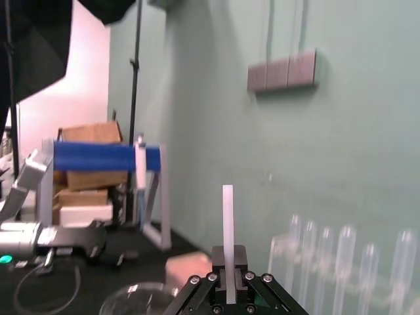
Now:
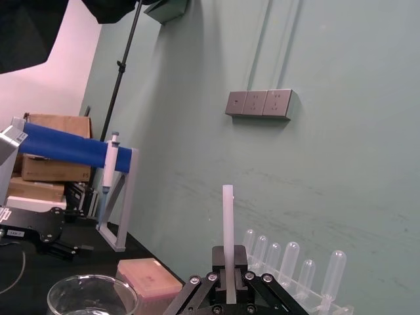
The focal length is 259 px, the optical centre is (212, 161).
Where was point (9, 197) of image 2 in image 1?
[61, 209]
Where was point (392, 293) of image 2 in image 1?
out of view
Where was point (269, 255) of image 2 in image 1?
[321, 245]
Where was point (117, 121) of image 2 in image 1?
[143, 119]
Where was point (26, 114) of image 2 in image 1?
[60, 129]
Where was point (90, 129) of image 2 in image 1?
[120, 132]
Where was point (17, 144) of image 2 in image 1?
[44, 168]
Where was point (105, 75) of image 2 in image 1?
[123, 76]
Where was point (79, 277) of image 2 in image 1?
[128, 291]
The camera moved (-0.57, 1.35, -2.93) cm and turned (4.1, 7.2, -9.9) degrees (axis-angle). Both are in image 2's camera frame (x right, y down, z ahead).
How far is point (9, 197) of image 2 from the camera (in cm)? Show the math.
Match in image 1: (61, 209)
Lens distortion: small
With the camera's turn undone = (61, 209) rotated by (-4.1, -7.2, 9.9) degrees = (3, 201)
Disparity in x = 3 − 9 = -6 px, too small to triangulate
Depth by eye ≈ 151.6 cm
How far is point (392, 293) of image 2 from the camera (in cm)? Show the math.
Match in image 1: out of view, so can't triangulate
Depth by eye ≈ 54.7 cm
